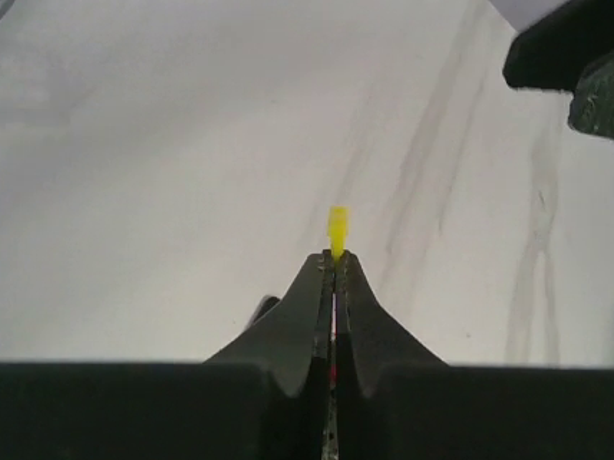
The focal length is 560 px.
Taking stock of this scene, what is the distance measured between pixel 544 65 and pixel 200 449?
0.139 m

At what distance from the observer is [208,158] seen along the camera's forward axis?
37.6 centimetres

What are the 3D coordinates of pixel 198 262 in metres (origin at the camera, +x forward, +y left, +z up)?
(0.342, 0.064, -0.019)

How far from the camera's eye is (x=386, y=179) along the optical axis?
1.422 ft

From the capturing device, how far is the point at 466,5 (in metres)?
0.595

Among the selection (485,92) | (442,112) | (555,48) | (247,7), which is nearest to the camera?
(555,48)

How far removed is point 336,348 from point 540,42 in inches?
4.14

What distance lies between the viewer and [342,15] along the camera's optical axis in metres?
0.498

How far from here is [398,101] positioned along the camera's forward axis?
479mm

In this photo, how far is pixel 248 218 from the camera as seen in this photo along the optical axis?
1.212 feet

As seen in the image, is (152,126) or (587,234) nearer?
(152,126)

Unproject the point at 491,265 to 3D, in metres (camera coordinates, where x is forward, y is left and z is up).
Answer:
(0.441, -0.146, -0.028)

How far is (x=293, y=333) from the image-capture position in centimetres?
9.4

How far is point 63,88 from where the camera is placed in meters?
0.352

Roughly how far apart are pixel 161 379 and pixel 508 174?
50.2 centimetres

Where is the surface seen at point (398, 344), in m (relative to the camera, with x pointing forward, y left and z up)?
(0.087, -0.014, -0.017)

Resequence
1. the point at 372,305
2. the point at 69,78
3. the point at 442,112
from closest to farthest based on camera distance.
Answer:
the point at 372,305 < the point at 69,78 < the point at 442,112

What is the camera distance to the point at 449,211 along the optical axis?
447 mm

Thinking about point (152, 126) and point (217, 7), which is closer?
point (152, 126)

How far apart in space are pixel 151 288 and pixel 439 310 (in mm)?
200

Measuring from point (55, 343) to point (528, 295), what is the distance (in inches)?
13.39

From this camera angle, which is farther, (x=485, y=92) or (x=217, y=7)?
(x=485, y=92)

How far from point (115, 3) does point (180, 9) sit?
0.155ft
